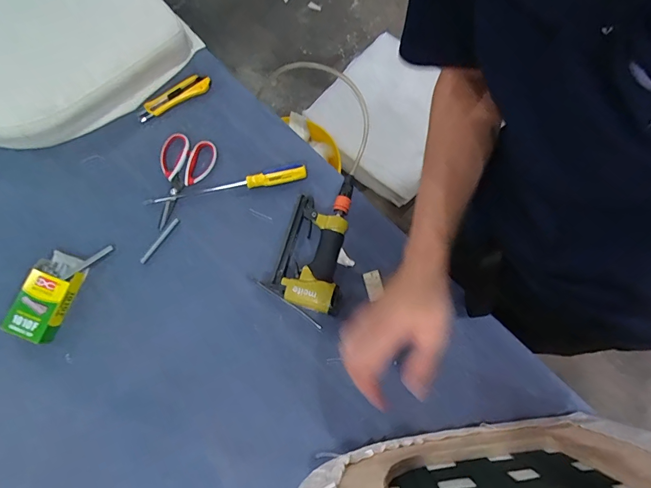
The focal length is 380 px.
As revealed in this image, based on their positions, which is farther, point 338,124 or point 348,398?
point 338,124

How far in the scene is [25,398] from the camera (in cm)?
64.9

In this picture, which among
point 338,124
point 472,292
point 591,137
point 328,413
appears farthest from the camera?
point 338,124

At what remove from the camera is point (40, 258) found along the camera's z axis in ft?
2.301

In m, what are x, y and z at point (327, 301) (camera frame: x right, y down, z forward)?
(0.003, 0.097, 0.653)

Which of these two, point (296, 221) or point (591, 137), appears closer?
point (591, 137)

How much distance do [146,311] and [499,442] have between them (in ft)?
2.002

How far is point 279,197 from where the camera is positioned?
0.731m

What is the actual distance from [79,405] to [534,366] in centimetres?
78.3

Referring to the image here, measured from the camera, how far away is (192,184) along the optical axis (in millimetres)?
734

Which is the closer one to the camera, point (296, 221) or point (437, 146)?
point (437, 146)

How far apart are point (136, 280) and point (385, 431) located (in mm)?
510

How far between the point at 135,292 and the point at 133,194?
0.652ft

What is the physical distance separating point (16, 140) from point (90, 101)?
165 millimetres

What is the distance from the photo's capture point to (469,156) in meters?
0.432

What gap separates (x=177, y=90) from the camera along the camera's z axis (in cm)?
80.1

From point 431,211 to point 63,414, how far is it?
0.683m

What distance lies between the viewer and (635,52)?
18.1 centimetres

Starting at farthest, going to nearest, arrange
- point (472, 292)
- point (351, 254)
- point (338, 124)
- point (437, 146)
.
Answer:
point (338, 124) > point (351, 254) > point (472, 292) > point (437, 146)

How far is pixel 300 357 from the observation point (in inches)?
26.47

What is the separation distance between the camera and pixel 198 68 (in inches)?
32.66

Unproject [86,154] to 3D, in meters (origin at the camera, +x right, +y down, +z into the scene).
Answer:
(-0.489, -0.185, 0.775)

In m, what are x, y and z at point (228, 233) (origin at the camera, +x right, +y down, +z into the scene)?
(-0.184, -0.020, 0.724)
